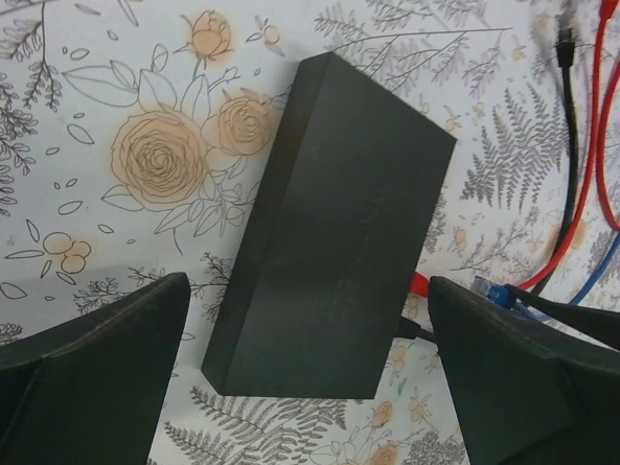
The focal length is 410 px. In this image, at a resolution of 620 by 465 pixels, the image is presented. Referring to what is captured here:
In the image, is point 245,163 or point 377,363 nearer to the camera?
point 245,163

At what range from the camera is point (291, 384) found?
197 mm

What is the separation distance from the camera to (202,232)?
186mm

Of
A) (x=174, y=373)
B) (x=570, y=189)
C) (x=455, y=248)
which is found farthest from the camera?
(x=570, y=189)

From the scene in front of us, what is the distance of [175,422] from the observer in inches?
7.63

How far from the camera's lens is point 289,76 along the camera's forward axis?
0.197 metres

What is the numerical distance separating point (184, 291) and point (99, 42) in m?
0.097

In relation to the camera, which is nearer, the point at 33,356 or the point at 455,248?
the point at 33,356

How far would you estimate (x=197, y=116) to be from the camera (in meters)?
0.176

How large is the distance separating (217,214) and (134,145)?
0.151 feet

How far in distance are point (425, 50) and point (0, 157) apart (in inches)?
8.67

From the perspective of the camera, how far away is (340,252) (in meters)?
0.200

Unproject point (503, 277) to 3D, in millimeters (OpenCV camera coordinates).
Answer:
(161, 37, 338)

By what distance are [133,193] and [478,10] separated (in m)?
0.243

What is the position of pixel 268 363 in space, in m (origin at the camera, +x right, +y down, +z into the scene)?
(-0.019, 0.060, 0.187)

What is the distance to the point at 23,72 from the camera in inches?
5.52

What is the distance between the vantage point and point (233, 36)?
0.179 metres

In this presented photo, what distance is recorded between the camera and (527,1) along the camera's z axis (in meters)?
0.293

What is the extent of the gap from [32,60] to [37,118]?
0.064 ft

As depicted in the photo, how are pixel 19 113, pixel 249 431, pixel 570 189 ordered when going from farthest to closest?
pixel 570 189 > pixel 249 431 > pixel 19 113

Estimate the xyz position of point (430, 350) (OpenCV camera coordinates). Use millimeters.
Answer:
(88, 86, 297)

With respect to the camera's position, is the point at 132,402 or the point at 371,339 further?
the point at 371,339

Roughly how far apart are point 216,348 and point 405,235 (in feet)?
0.375
